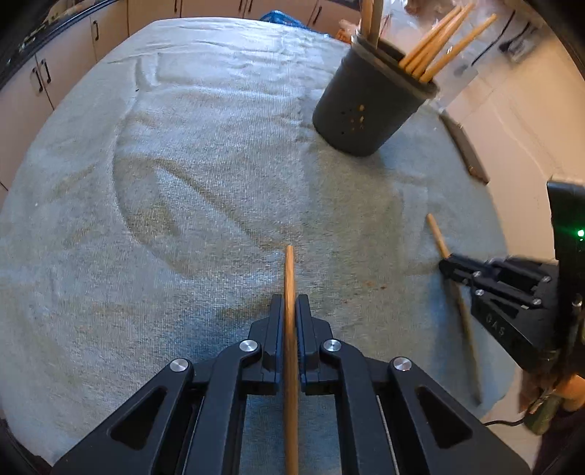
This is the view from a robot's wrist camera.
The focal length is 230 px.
estimated depth of the towel at (182, 182) (mm) = 137
depth offset the point at (309, 399) relative to the point at (352, 425) (mm) = 71
farther from viewpoint the point at (252, 88) vs the point at (264, 271) = point at (252, 88)
camera range to the point at (140, 161) (mm) = 132
viewer distance to the point at (142, 189) (mm) = 127
depth to the point at (360, 323) (mm) = 141
point-to-point distance the point at (252, 88)–the towel at (182, 182) (mm) = 136
